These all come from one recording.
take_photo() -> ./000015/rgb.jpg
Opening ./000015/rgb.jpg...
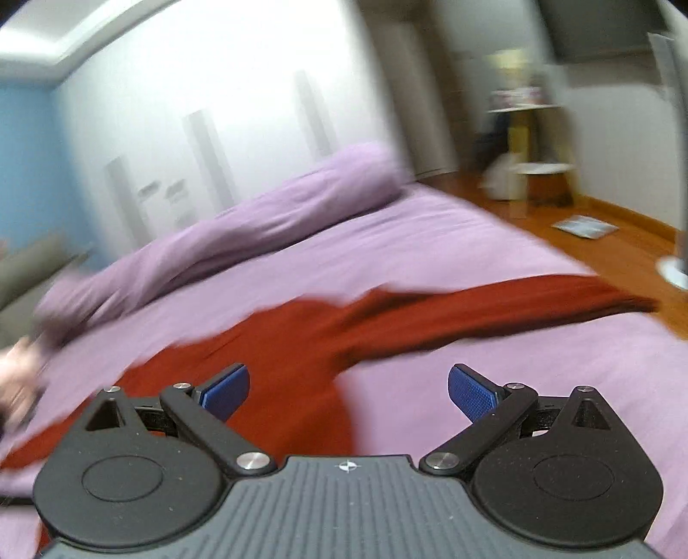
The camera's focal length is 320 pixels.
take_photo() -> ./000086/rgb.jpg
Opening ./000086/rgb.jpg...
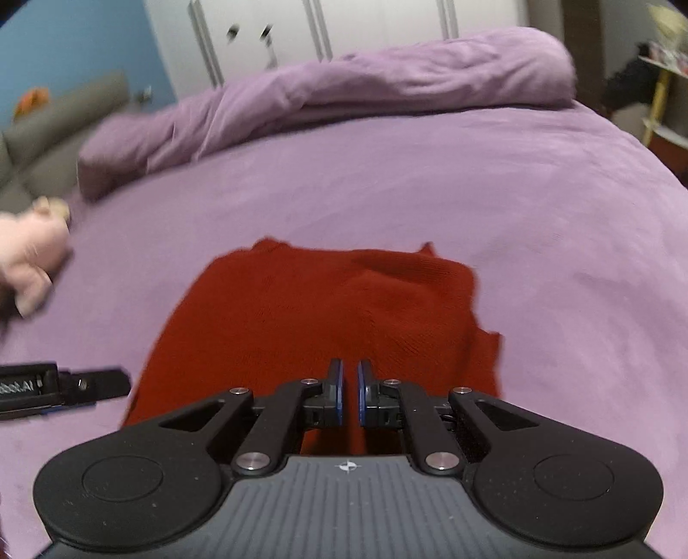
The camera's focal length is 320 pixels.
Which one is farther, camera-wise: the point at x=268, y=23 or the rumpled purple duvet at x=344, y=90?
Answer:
The point at x=268, y=23.
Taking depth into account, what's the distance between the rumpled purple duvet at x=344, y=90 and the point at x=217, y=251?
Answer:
About 52cm.
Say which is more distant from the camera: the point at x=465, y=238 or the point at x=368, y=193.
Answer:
The point at x=368, y=193.
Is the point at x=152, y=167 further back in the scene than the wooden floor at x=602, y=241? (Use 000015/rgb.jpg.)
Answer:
Yes.
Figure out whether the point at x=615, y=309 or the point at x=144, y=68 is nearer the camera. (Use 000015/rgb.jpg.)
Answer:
The point at x=615, y=309.
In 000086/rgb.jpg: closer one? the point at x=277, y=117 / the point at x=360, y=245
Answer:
The point at x=360, y=245.
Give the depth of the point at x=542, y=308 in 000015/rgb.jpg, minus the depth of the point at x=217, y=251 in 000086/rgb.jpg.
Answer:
-11cm.
